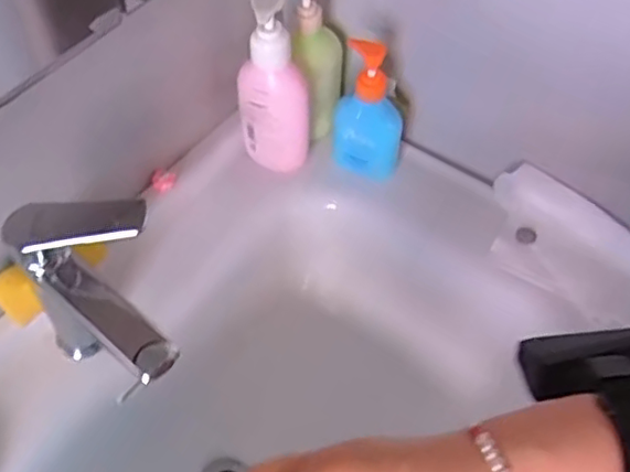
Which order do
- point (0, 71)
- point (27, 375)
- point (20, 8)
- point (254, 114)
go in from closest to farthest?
point (27, 375)
point (254, 114)
point (20, 8)
point (0, 71)

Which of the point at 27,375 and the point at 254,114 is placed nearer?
the point at 27,375

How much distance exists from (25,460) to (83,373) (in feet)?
0.312

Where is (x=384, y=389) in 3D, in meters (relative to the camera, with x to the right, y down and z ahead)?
(0.078, 0.174, 0.767)

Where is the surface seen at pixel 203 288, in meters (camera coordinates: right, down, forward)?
(-0.124, 0.058, 0.740)

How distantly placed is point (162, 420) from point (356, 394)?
0.217m

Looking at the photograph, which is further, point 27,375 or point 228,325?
point 228,325

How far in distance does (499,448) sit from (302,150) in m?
0.458

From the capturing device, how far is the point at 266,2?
0.613 meters

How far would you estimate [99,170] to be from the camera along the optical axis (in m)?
0.725

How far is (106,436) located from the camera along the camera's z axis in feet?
2.224

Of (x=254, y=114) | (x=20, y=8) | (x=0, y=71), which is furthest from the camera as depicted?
(x=0, y=71)

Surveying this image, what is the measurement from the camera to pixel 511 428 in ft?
1.156

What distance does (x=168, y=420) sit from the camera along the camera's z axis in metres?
0.708

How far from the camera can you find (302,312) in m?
0.766

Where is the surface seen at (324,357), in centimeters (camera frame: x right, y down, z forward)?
(1.1, 13.8, 76.6)

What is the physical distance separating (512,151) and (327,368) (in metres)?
0.316

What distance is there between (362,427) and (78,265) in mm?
383

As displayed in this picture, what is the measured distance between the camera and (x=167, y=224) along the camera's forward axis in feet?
2.392

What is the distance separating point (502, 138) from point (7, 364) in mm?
563

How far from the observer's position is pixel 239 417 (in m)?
0.734

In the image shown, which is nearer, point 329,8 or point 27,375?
point 27,375

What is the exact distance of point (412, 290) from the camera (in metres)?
0.758
